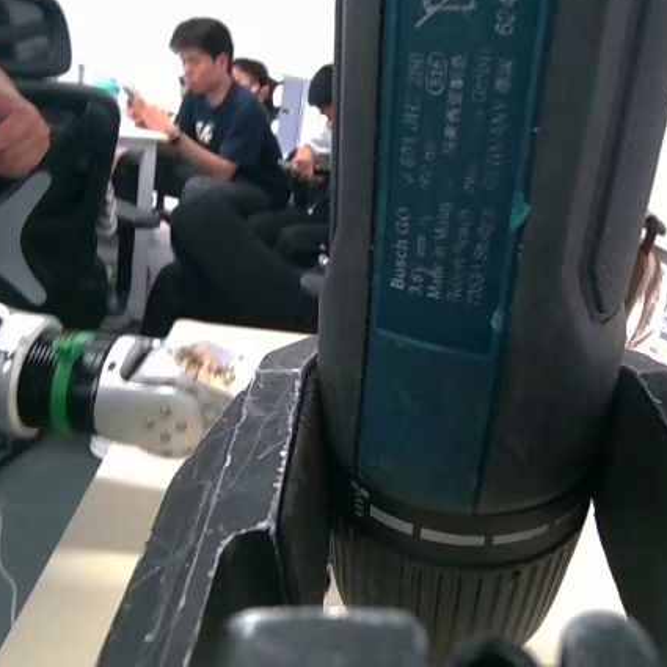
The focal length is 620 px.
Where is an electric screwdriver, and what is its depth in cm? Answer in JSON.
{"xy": [510, 46], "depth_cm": 5.5}
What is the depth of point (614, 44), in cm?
5.5
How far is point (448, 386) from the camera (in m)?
0.065
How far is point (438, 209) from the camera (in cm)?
6.0
